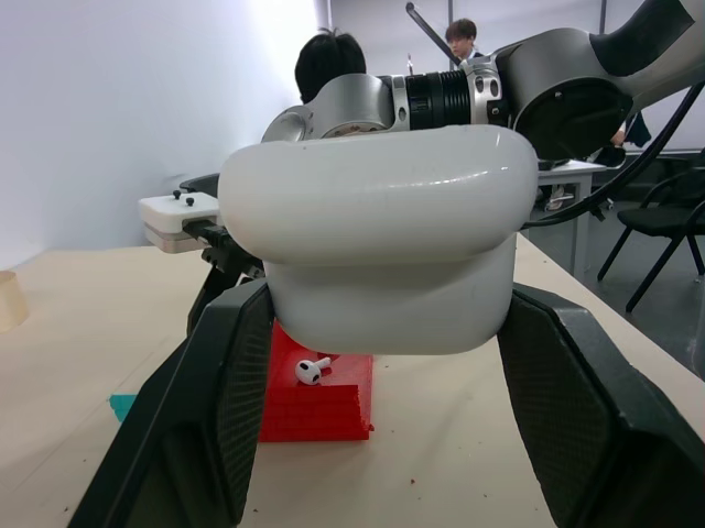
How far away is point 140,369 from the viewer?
0.398m

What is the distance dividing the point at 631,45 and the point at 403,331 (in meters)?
0.253

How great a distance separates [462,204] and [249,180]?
36 mm

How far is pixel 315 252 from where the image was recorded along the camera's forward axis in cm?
7.6

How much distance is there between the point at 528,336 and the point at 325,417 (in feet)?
0.686

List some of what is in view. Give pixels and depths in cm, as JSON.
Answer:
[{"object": "case", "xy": [375, 243], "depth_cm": 7.3}]

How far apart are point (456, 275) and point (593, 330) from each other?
0.024 m

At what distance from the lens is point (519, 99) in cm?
26.0

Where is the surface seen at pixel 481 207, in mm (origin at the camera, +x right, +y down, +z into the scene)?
(21, -9, 69)

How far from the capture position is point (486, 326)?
85 millimetres

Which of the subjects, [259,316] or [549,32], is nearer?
[259,316]

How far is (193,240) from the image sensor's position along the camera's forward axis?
26.3 centimetres

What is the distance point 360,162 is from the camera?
7.4cm

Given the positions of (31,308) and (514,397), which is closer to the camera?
(514,397)

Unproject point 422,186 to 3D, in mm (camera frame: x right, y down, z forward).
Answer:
(11, -13, 70)

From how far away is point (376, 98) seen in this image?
25.7 centimetres

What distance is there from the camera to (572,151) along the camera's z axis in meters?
0.278

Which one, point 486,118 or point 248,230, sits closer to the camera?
point 248,230
